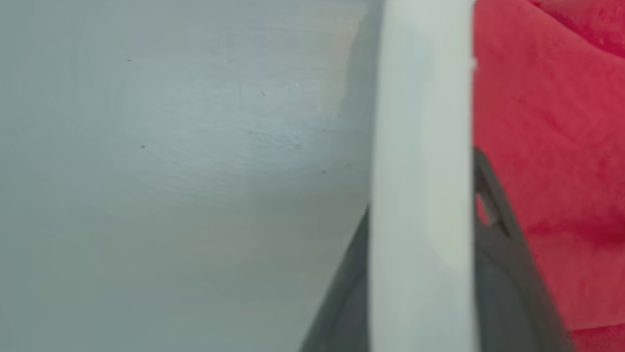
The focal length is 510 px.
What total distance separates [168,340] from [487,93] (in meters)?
0.16

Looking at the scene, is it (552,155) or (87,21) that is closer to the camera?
(552,155)

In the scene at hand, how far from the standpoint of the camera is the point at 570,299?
12.9 cm

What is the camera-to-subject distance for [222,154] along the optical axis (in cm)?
22.4

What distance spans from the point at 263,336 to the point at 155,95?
0.363 feet

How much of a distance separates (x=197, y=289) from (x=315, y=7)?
0.13 meters

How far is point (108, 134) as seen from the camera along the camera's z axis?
22.6 cm

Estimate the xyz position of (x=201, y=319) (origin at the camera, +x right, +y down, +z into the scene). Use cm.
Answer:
(-4.4, 5.9, 22.7)

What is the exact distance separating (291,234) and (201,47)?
0.09m

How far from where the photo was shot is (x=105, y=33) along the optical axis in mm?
225

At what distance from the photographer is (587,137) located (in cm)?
13.8

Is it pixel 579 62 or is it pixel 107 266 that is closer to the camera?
pixel 579 62

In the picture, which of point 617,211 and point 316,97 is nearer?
point 617,211

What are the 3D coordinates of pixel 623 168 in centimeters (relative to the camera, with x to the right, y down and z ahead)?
(9.1, -0.2, 13.4)

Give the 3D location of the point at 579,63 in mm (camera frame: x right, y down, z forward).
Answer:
(79, -33, 137)

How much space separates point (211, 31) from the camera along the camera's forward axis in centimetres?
22.2

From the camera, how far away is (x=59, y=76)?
0.23m

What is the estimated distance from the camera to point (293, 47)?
21.9cm

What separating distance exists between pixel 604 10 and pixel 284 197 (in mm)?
144

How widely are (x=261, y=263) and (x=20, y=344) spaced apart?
3.90 inches

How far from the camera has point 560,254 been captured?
14.0cm
